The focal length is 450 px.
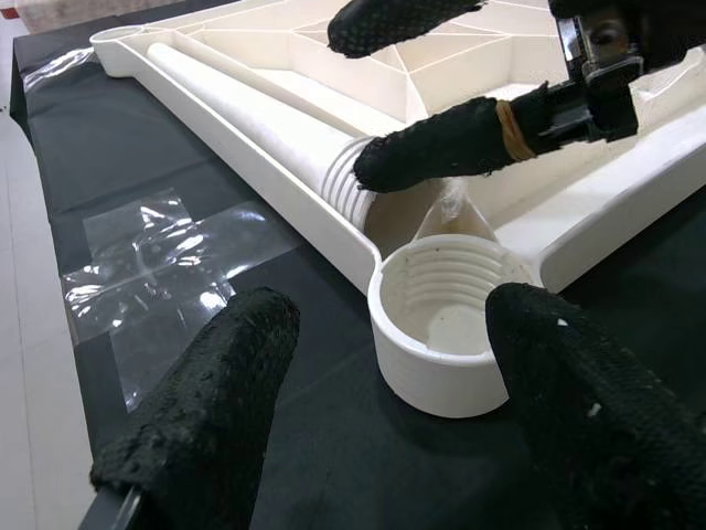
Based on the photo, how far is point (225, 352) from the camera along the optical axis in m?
0.069

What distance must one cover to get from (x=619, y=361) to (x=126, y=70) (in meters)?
0.514

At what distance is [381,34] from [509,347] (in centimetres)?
12.4

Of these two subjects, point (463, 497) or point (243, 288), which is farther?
point (243, 288)

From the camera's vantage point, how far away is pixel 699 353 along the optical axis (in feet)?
0.565

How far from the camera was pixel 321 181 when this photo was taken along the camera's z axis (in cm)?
19.8

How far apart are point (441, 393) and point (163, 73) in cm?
34.3

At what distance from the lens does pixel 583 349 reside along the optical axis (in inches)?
2.69

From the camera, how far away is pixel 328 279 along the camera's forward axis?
0.220m

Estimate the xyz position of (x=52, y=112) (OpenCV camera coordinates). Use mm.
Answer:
(-279, -141, 411)

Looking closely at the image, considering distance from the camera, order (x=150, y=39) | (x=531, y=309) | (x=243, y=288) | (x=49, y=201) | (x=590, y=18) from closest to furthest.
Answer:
(x=531, y=309) < (x=590, y=18) < (x=243, y=288) < (x=49, y=201) < (x=150, y=39)

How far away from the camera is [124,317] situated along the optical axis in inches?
8.56

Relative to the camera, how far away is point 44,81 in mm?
465

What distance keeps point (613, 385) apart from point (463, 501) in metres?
0.100

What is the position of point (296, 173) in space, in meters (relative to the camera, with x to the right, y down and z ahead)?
(-0.029, -0.044, 0.220)

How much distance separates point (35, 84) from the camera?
0.464 m

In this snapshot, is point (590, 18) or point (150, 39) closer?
point (590, 18)

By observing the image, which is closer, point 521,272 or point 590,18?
point 590,18

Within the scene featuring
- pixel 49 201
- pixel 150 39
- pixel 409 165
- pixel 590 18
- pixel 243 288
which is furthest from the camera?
pixel 150 39

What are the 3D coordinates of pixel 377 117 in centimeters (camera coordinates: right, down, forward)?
(1.8, -11.0, 33.3)

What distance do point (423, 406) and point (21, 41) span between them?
0.721 m

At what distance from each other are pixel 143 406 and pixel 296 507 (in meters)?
0.104

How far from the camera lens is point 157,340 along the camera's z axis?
20.5cm
